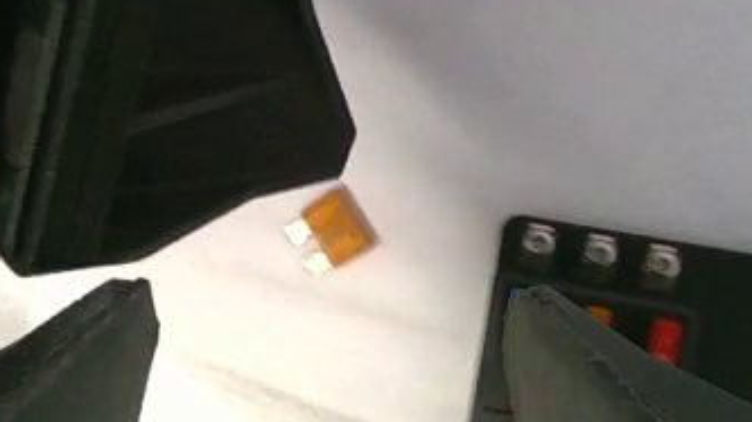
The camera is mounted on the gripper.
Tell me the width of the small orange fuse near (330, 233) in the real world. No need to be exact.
2 cm.
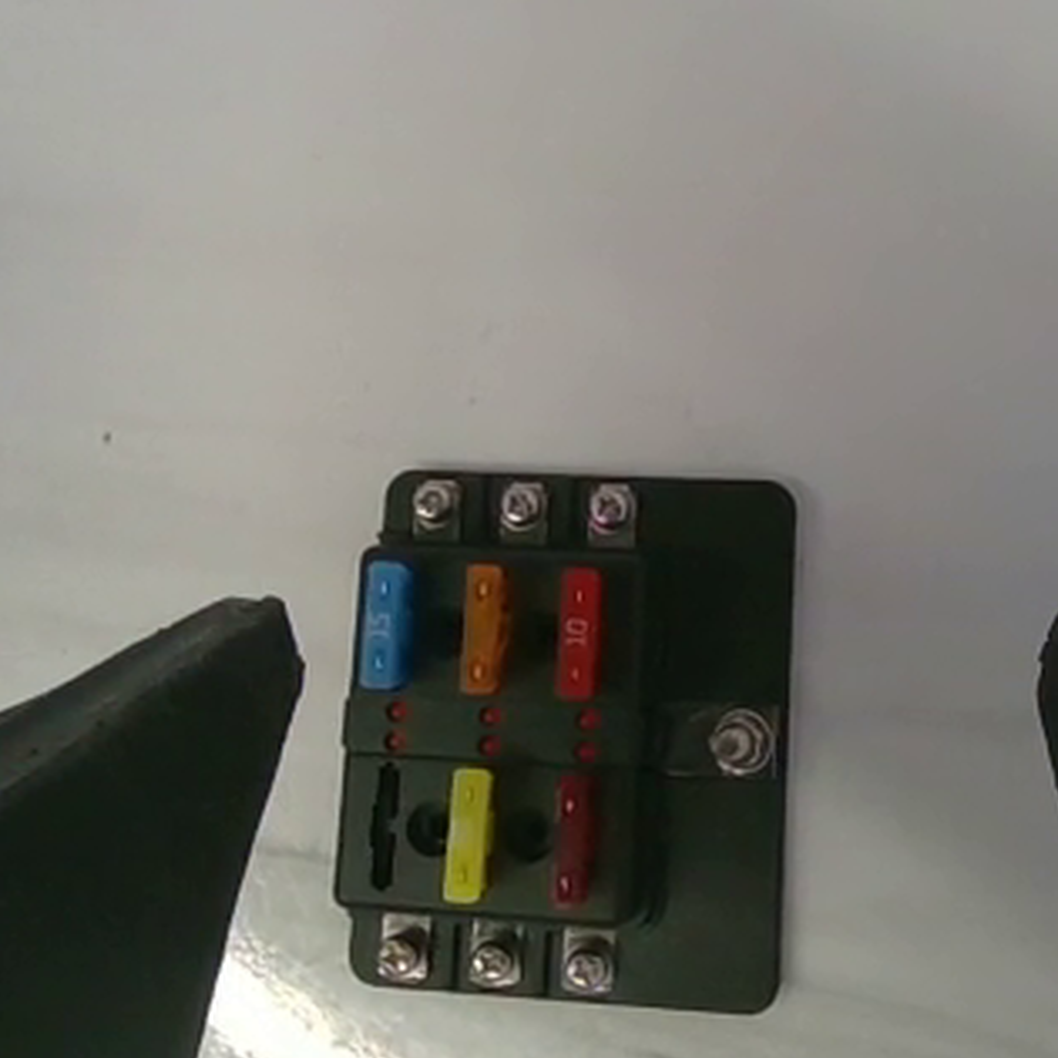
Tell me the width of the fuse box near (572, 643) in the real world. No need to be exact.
7 cm.
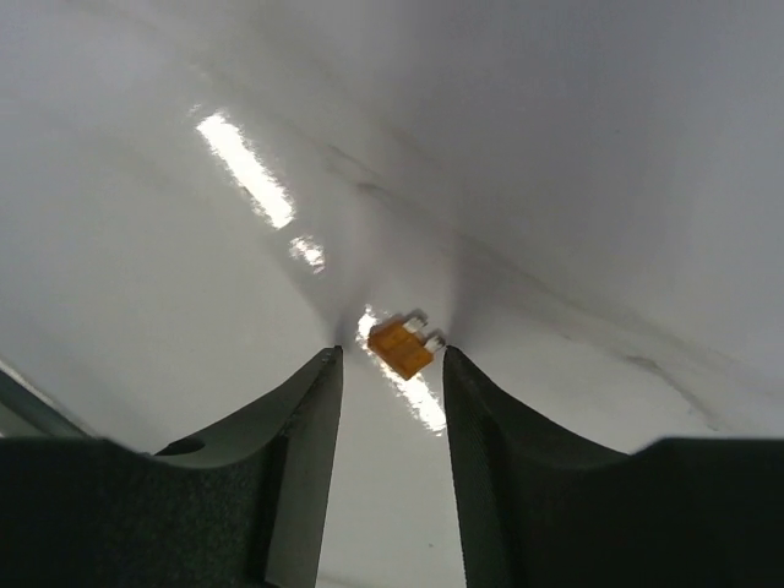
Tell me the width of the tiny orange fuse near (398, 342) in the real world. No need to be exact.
2 cm.
